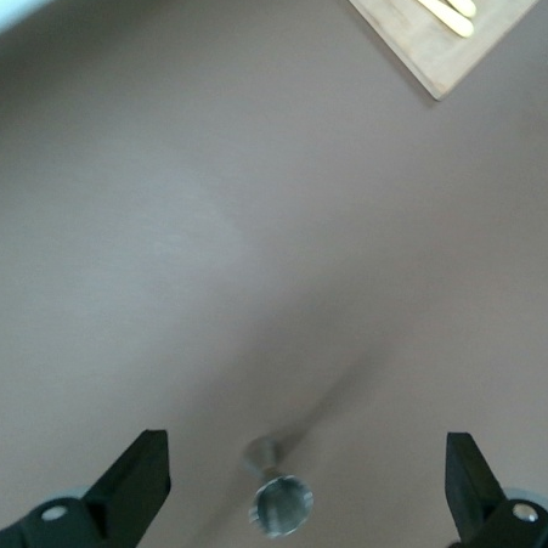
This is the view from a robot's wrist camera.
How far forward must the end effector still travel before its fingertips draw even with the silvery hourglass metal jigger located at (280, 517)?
0.212 m

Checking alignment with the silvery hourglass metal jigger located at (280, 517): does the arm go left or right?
left

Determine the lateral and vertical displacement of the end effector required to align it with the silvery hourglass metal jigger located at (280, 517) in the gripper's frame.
0.040 m left, 0.170 m down

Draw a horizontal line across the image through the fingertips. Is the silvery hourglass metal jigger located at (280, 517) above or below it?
below

